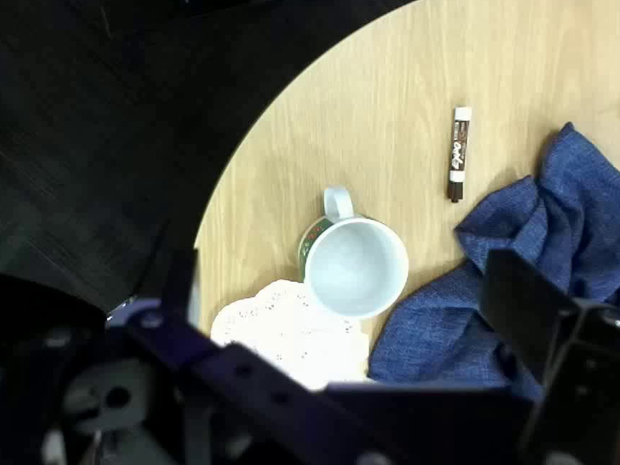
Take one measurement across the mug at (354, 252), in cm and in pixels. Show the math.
Real span ≈ 11.7 cm
Edges: (314, 297), (380, 223)
Apparent span = √((380 − 314)² + (297 − 223)²) = 99 px
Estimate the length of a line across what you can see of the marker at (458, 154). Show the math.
Real span ≈ 11.9 cm
Edges: (454, 202), (463, 106)
Apparent span = √((463 − 454)² + (202 − 106)²) = 96 px
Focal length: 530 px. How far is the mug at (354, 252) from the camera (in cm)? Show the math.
Distance = focal length × real span ÷ apparent span = 530 × 11.7 ÷ 99 = 62.6 cm
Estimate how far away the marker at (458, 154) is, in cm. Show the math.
Distance = focal length × real span ÷ apparent span = 530 × 11.9 ÷ 96 = 65.7 cm
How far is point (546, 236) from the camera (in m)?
0.66
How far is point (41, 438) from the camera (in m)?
0.08
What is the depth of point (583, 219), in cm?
66.6
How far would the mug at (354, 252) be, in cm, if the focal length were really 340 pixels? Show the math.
Distance = focal length × real span ÷ apparent span = 340 × 11.7 ÷ 99 = 40.2 cm
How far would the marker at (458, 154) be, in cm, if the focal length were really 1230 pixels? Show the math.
Distance = focal length × real span ÷ apparent span = 1230 × 11.9 ÷ 96 = 152.5 cm
